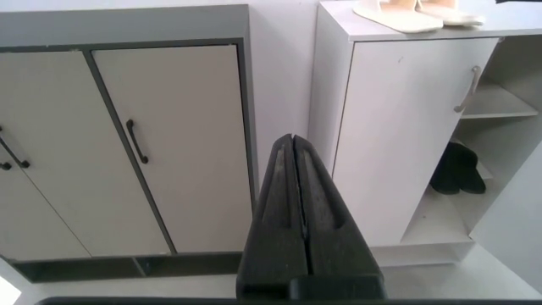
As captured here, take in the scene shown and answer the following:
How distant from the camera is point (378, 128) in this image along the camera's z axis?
1.610 ft

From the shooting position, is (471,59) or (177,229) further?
(177,229)

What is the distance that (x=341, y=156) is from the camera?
0.528 meters

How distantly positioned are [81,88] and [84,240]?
16.39 inches

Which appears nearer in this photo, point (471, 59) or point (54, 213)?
point (471, 59)

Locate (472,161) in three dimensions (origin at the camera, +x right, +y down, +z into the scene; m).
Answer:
(0.488, 0.016, 0.668)

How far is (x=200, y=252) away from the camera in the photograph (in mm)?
712

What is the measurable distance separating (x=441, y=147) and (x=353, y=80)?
243 mm

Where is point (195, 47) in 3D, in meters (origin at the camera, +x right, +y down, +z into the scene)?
(-0.110, -0.154, 0.392)

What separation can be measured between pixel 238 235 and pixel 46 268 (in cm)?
59.0

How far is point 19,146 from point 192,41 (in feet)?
1.241

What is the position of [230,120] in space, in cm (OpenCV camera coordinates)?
(-7.1, -5.8, 47.1)

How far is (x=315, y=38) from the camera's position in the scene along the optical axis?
2.016 feet

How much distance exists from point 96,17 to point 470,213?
3.198 ft

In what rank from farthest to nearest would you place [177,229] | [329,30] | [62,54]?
[177,229]
[329,30]
[62,54]

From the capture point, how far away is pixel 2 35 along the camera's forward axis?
1.387 ft

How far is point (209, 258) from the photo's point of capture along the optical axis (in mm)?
806

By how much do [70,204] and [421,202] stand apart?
2.988ft

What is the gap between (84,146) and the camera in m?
0.487

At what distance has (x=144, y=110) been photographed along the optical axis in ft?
1.476

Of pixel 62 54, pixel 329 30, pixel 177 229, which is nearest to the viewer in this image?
pixel 62 54

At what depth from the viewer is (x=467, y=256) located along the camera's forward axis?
0.800 metres

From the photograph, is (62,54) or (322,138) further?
(322,138)
